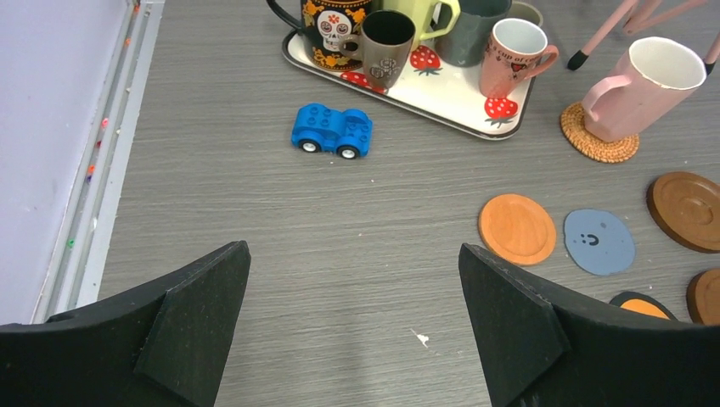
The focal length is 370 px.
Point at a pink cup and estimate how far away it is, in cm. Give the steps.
Location: (641, 80)
Endpoints: (615, 65), (664, 114)
Span in the image = sqrt((664 - 615)**2 + (114 - 65)**2) = 69 px
True span ~ 7.9 cm
Distance = focal length * true span / span in the image = 370 * 7.9 / 69 = 42.4 cm
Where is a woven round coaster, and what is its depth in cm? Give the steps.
Location: (610, 153)
Endpoints: (560, 116), (631, 156)
Span in the image = sqrt((631 - 560)**2 + (156 - 116)**2) = 81 px
True span ~ 10.5 cm
Distance = focal length * true span / span in the image = 370 * 10.5 / 81 = 48.0 cm
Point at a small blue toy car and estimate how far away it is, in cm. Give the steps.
Location: (329, 131)
Endpoints: (294, 124), (371, 137)
Span in the image = sqrt((371 - 294)**2 + (137 - 124)**2) = 78 px
True span ~ 9.4 cm
Distance = focal length * true span / span in the image = 370 * 9.4 / 78 = 44.6 cm
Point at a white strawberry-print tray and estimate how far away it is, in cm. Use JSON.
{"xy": [433, 91], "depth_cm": 51.9}
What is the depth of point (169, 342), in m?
0.086
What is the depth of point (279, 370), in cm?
34.3
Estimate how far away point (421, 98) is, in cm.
51.1
